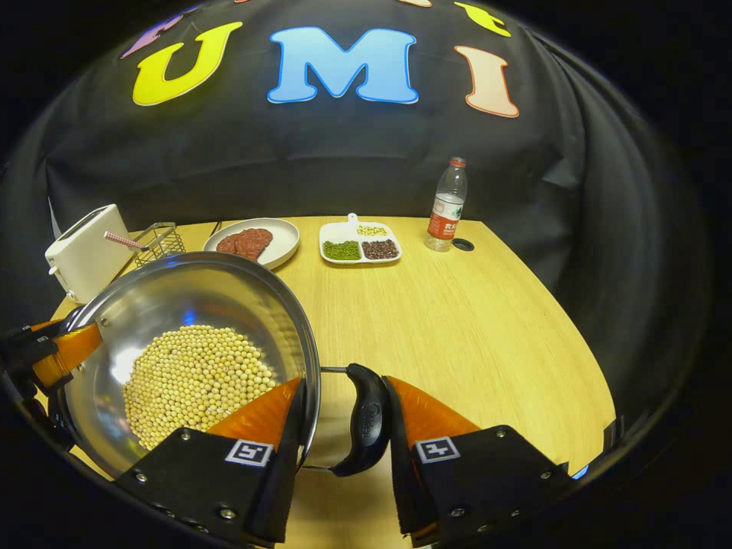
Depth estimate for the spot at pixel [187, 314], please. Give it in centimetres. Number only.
21.1
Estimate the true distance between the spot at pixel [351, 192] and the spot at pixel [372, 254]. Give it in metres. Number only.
0.234
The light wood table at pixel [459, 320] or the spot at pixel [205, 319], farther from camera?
light wood table at pixel [459, 320]
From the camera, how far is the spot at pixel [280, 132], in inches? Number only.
18.1
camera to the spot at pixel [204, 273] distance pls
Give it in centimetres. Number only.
21.3
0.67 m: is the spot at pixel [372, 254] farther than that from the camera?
No
